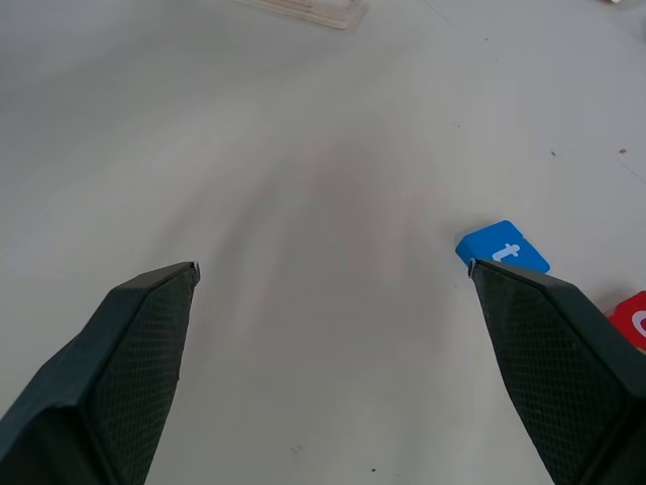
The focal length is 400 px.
What depth would a depth sensor at the camera report for the spot at pixel (x=628, y=298)?
Answer:
17.6 cm.
Now find how far the spot at pixel (x=566, y=350) is from the spot at pixel (x=394, y=282).
Answer:
11.1 cm.
camera to the spot at pixel (x=535, y=238) distance pls
Answer:
19.9 cm.
Tell me the distance from the viewpoint to the spot at pixel (x=566, y=350).
Answer:
6.6 cm.
Tell me which of the spot at pixel (x=446, y=206) and the spot at pixel (x=394, y=282) is more distant from the lens.
Answer:
The spot at pixel (x=446, y=206).
